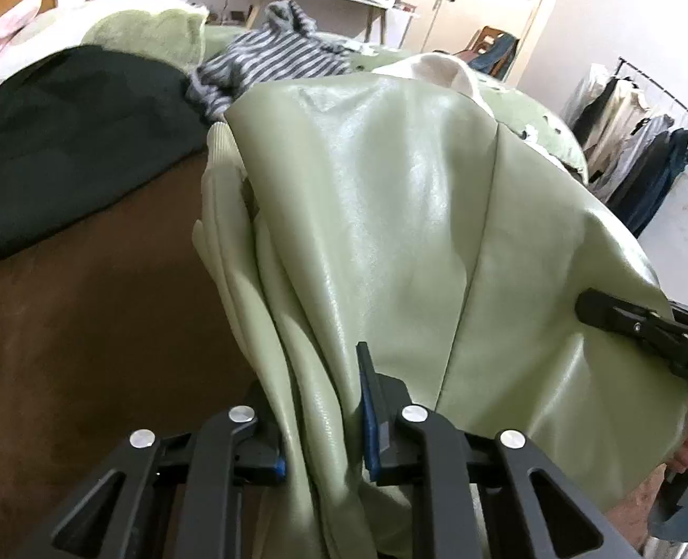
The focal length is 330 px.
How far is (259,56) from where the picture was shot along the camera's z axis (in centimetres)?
47.3

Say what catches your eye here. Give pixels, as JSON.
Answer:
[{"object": "black garment", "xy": [40, 144]}]

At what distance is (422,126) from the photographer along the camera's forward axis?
15.8 centimetres

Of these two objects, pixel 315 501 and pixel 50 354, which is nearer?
pixel 315 501

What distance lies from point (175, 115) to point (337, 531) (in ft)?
1.64

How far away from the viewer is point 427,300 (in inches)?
5.61

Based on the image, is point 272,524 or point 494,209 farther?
point 494,209

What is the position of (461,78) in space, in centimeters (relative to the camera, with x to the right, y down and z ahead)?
(27.9, -45.9, 61.0)

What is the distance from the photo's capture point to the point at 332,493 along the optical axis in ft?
0.24

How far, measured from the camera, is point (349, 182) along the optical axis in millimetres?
131

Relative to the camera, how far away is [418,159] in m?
0.15

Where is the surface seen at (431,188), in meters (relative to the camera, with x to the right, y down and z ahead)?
(0.044, -0.045, 0.153)

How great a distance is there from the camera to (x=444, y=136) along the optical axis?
0.540 ft

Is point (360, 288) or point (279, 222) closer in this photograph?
point (279, 222)

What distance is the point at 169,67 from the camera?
0.38m

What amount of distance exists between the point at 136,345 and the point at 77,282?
105 millimetres

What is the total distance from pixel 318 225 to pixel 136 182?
0.37 m

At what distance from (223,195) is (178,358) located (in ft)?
0.62
